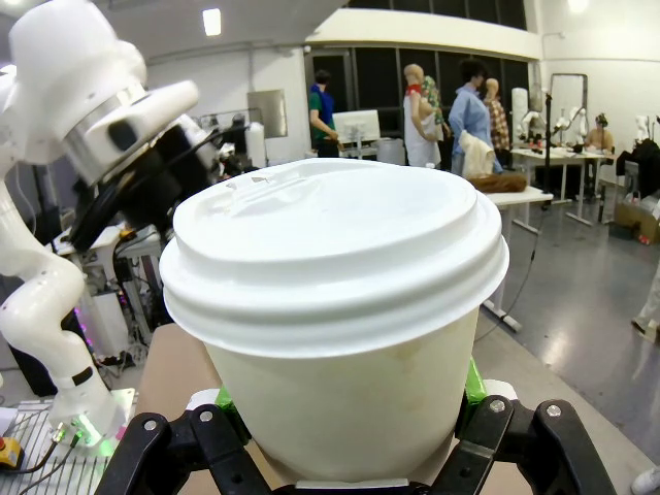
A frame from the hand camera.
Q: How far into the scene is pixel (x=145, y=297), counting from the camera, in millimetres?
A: 2281 millimetres
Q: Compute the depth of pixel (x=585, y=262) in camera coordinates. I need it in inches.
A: 112.4 inches
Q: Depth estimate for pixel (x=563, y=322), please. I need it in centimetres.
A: 213.4 centimetres
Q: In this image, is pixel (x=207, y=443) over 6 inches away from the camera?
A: no
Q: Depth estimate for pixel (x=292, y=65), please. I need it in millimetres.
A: 5306 millimetres
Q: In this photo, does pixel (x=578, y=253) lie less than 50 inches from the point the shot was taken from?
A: no
